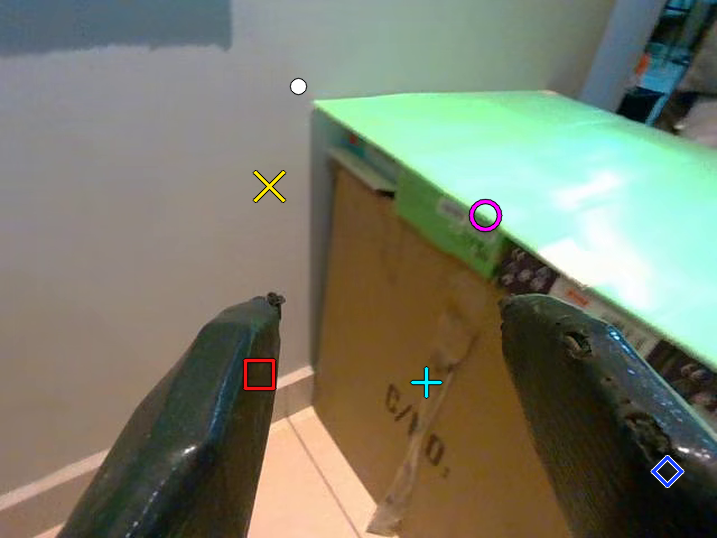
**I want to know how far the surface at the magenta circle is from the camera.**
380 millimeters

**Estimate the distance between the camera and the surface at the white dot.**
542 millimeters

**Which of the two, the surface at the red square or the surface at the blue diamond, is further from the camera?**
the surface at the red square

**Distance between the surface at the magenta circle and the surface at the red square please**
332 millimeters

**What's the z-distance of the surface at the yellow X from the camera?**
601 millimeters

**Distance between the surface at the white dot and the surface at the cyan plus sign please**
381 millimeters

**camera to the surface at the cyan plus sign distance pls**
527 millimeters

